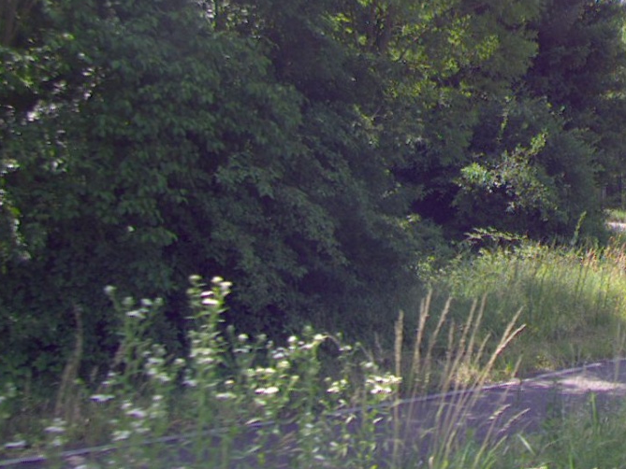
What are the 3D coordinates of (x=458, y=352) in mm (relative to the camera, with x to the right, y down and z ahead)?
(1684, 1314, 10591)

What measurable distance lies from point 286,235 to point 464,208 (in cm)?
799

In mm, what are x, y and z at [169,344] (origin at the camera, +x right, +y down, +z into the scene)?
(-1298, 980, 8909)

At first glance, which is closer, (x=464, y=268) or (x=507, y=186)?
(x=464, y=268)

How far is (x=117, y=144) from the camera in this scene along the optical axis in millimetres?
8839

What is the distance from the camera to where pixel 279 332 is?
1000 centimetres

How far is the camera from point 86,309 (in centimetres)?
867

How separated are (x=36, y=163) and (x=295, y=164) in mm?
3397

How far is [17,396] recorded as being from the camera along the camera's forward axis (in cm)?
801

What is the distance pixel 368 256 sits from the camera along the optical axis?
10634 mm

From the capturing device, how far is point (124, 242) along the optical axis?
870 cm

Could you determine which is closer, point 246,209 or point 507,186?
point 246,209

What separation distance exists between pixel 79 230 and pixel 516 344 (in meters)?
5.41

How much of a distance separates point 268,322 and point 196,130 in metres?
2.59

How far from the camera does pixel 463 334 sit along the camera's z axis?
11314mm

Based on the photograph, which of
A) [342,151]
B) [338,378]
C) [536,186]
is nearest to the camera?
[338,378]

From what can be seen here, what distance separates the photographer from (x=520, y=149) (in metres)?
17.8

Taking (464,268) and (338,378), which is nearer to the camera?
(338,378)

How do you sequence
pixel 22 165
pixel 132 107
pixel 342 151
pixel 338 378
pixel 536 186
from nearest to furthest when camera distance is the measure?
pixel 22 165
pixel 132 107
pixel 338 378
pixel 342 151
pixel 536 186

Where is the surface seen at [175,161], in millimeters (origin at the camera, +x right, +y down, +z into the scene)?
(-1225, -642, 8712)

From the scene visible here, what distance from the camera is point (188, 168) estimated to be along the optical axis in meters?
8.96

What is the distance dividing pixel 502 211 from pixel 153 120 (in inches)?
442

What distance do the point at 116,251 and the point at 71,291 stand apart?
0.52 m
